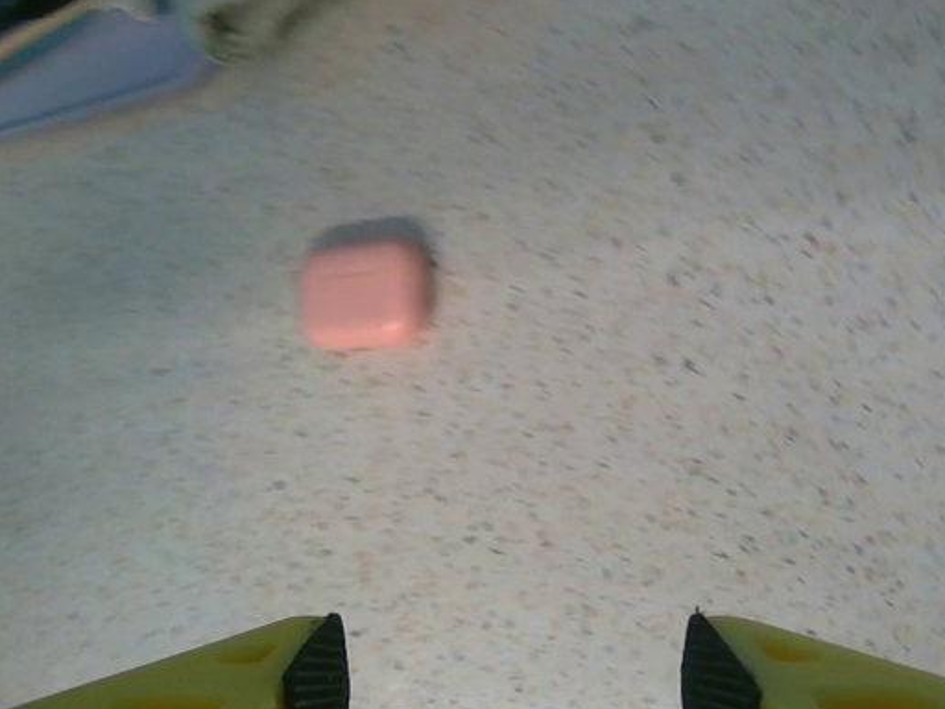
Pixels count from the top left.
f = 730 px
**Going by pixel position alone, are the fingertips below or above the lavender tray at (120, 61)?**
below

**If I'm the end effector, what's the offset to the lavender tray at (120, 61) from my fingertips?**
0.199 m left, 0.058 m up, 0.333 m forward

